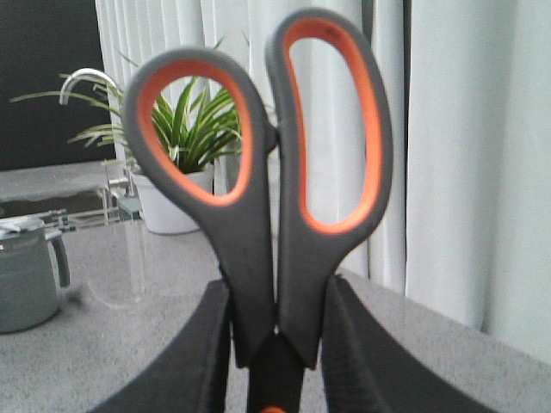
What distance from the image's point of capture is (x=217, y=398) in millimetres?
80

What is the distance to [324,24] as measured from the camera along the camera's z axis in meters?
0.121

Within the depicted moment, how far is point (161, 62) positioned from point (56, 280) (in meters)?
0.672

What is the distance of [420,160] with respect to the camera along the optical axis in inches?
20.77

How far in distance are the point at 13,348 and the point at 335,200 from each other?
1.617 ft

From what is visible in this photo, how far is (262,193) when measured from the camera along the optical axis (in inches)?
4.39

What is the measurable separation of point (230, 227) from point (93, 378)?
413 mm

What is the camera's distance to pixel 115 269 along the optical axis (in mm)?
729

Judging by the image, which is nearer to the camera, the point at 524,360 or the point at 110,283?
the point at 524,360

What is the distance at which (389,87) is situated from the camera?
1.835 ft

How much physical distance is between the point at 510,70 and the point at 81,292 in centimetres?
64.5

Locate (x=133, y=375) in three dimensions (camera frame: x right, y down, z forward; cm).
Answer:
(-15.0, 18.4, 43.9)

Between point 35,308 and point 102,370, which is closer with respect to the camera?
point 102,370

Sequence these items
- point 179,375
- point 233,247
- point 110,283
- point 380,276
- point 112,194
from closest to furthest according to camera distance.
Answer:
1. point 179,375
2. point 233,247
3. point 380,276
4. point 110,283
5. point 112,194

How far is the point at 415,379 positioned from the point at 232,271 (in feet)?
0.174

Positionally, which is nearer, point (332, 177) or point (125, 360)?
point (125, 360)

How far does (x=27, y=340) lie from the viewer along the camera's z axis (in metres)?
0.512

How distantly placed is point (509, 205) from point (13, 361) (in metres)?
0.583

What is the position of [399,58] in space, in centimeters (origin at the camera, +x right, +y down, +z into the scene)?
(15.7, -18.1, 54.9)

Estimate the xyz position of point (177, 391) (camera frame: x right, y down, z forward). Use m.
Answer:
(-0.016, 0.030, 0.067)

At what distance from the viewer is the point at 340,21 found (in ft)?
0.397

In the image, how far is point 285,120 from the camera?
0.368 feet

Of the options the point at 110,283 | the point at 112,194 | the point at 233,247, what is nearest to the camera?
the point at 233,247
